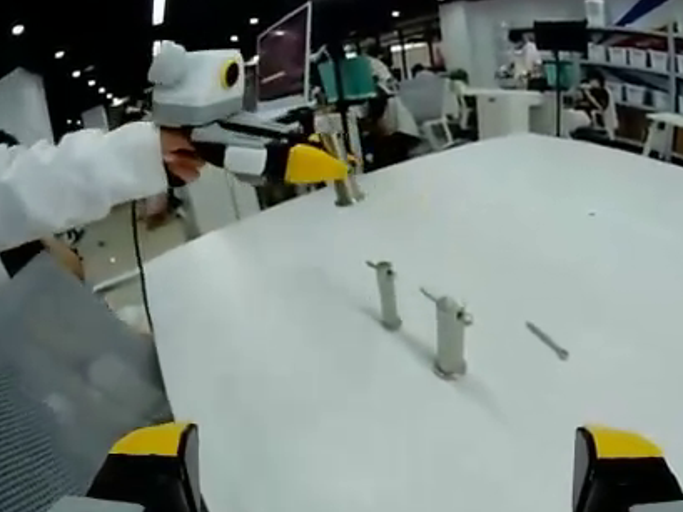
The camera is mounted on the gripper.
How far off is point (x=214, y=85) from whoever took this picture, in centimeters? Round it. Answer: 25 cm.
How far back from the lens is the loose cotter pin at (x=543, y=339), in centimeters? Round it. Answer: 26 cm.
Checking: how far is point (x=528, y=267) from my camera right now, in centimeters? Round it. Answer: 35 cm.
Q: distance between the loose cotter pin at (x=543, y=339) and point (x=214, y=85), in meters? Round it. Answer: 0.34 m.
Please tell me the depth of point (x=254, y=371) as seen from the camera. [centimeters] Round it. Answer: 29 cm.
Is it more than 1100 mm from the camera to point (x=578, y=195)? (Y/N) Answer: N.
